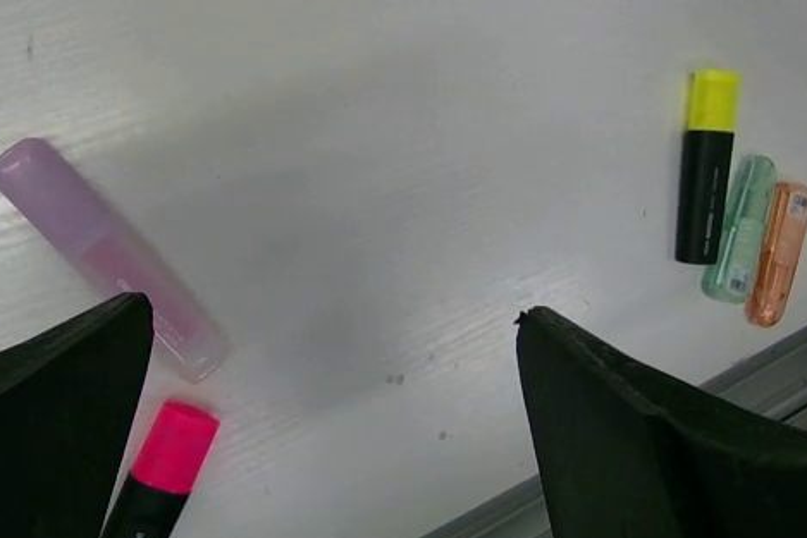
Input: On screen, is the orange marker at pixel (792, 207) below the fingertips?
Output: No.
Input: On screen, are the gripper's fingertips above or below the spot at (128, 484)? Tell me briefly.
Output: The gripper's fingertips appear above the spot at (128, 484) in the 2D image.
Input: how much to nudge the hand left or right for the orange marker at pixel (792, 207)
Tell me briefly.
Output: Looks like 0.254 meters right.
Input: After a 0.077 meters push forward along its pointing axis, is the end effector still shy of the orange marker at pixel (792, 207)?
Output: Yes.
